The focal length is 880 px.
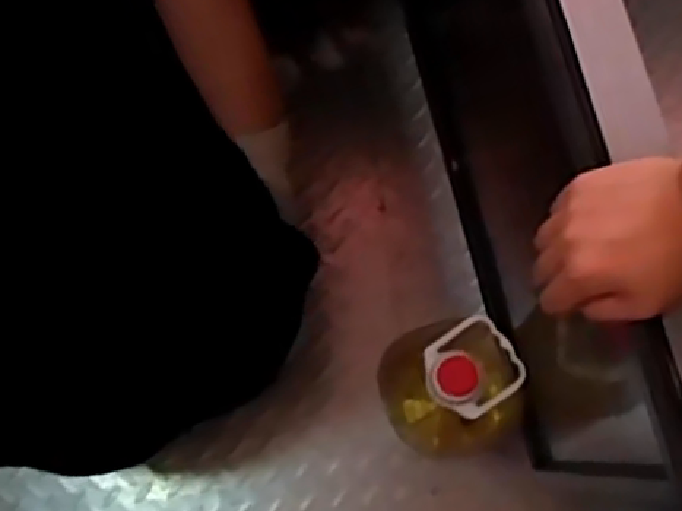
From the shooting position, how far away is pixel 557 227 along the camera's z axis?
0.525m

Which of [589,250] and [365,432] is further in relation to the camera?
[365,432]

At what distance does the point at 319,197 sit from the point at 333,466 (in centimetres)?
37.5

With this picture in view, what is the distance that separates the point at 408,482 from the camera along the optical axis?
1.158m

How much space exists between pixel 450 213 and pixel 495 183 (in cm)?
12.8

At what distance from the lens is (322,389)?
1.210 m

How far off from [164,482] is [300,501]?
0.591ft

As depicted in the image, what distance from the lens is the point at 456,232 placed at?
1.226 m

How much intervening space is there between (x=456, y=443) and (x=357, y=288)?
0.256 meters

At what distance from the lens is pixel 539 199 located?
3.670ft

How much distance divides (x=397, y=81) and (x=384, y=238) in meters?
0.250

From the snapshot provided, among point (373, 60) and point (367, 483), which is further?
point (373, 60)

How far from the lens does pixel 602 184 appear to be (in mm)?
521

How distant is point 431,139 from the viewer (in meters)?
1.286

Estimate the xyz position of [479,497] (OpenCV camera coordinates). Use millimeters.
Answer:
(180, 314, 1138)

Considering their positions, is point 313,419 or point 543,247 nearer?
point 543,247

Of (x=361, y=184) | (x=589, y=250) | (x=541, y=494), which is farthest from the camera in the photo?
(x=361, y=184)

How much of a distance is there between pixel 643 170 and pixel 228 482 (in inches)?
31.99

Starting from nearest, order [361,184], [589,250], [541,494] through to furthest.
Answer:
[589,250]
[541,494]
[361,184]

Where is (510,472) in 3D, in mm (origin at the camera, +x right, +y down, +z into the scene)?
(220, 282, 1137)

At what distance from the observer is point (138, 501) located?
1168 millimetres

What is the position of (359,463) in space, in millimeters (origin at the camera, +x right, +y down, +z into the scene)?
(25, 277, 1173)

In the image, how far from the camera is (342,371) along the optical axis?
121.3 cm
